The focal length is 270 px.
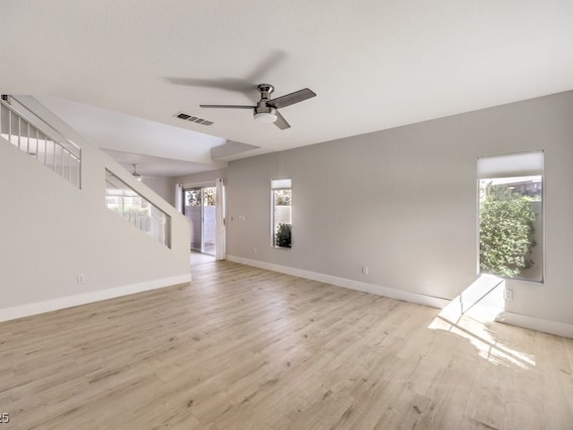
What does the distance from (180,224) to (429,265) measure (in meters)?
4.36

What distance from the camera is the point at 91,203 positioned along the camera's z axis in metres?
3.88

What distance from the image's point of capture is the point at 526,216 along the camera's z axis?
3.43 m

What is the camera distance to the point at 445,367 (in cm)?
248

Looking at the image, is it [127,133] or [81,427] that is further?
[127,133]

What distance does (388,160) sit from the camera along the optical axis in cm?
442

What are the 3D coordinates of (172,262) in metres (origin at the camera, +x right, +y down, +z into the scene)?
(-2.17, 0.90, 4.93)

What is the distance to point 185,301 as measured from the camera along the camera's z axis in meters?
4.04

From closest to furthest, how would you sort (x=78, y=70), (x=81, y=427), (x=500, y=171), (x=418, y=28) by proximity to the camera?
(x=81, y=427) < (x=418, y=28) < (x=78, y=70) < (x=500, y=171)

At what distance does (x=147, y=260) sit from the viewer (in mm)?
4572

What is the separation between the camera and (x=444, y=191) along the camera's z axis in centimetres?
390

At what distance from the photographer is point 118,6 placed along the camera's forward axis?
5.51 feet

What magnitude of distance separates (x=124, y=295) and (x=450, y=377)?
4.45 meters

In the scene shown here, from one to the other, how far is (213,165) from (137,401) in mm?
5849

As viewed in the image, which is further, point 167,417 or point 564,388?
point 564,388

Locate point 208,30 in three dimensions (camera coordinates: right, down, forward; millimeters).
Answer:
(-579, -1353, 1936)

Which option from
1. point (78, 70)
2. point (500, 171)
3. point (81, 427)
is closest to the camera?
point (81, 427)

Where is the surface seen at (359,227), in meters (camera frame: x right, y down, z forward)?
(1.29, 0.22, 4.80)

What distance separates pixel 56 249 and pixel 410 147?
5.35 m

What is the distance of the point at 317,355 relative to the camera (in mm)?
2611

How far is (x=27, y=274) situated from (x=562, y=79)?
6.55m

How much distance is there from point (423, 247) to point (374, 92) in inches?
94.1

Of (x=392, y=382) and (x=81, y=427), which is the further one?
(x=392, y=382)
